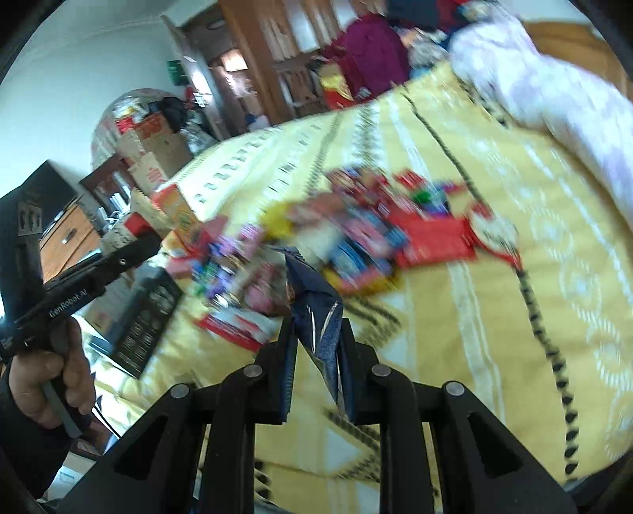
Depth estimate for point (207, 162), please. Answer in centimetres.
around 101.6 cm
From where this photo was taken, how far away is point (434, 267) (centimetres)?
around 27.8 cm
What distance separates point (122, 341) from the camera (centimetres)?
around 25.8 cm
Point (207, 162) to point (263, 193), how far (centimetres)?
around 68.0 cm
